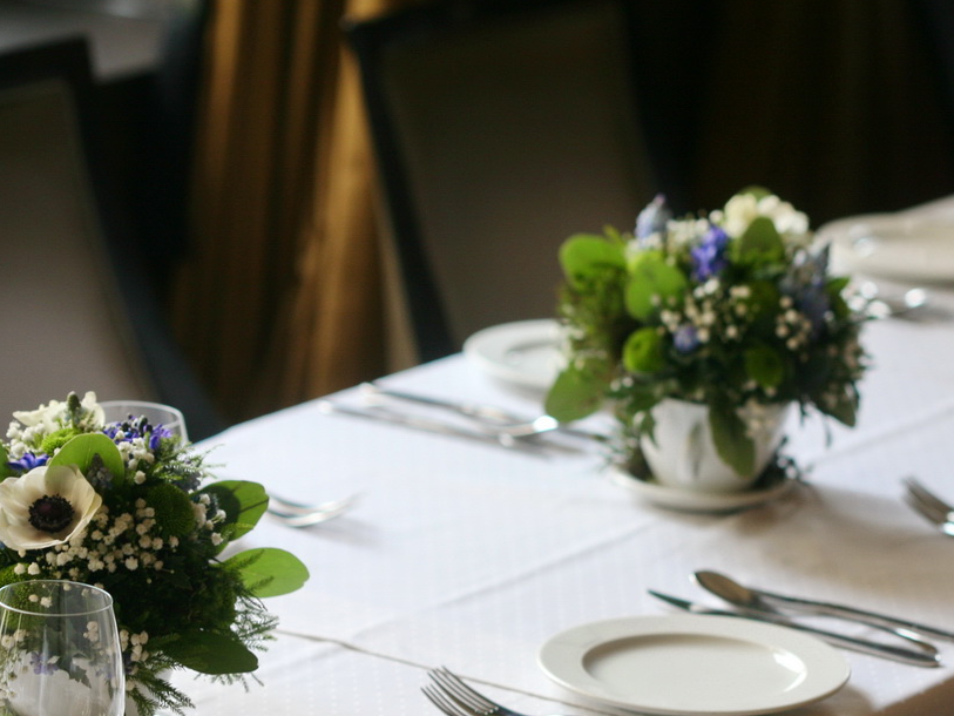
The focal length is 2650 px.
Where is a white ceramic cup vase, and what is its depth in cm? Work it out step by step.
Pixel: (697, 446)
Edge pixels: (641, 453), (784, 434)
Apparent size = √((784 − 641)² + (453 − 434)²) = 144 px
Physical size ≈ 11.0 cm
Depth = focal length × physical size ÷ apparent size = 2650 × 11.0 ÷ 144 = 202.4 cm
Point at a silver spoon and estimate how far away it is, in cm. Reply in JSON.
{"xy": [818, 606], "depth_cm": 183.5}
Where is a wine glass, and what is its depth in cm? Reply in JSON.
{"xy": [49, 706], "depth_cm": 140.8}
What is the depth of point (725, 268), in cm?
196.6
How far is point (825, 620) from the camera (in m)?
1.827
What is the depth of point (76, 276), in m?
2.563
